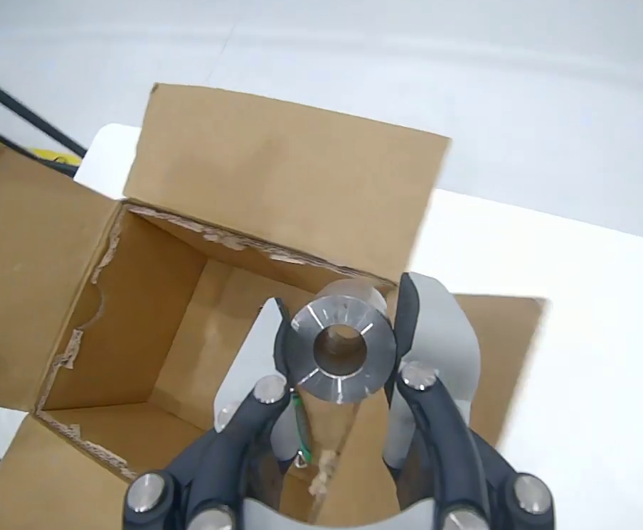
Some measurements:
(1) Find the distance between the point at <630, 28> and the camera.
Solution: 1081 mm.
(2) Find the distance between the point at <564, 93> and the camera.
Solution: 1085 mm.
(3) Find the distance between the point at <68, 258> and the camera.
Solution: 354 mm.
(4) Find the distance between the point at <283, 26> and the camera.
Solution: 1452 mm.
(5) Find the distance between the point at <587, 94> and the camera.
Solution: 1061 mm.
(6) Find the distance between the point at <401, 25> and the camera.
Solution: 1326 mm.
